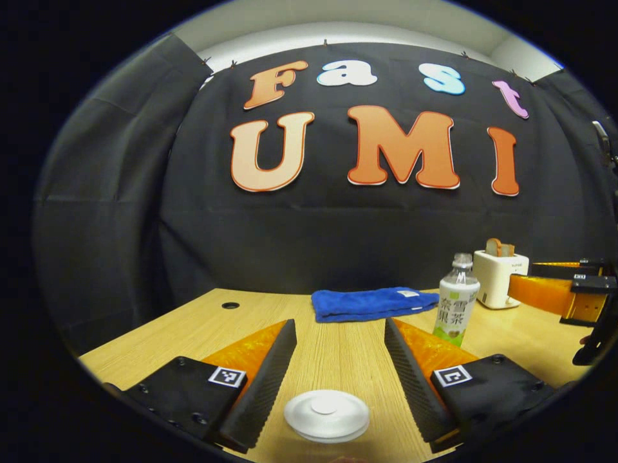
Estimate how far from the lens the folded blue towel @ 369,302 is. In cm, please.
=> About 51.4 centimeters from the camera.
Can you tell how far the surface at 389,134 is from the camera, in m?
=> I'd say 0.571 meters.
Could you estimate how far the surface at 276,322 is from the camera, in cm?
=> The surface at 276,322 sits about 48.9 centimeters away.
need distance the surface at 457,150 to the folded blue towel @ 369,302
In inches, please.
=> I get 24.1 inches.
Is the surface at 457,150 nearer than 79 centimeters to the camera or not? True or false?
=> True
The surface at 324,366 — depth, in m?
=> It's roughly 0.299 meters from the lens.
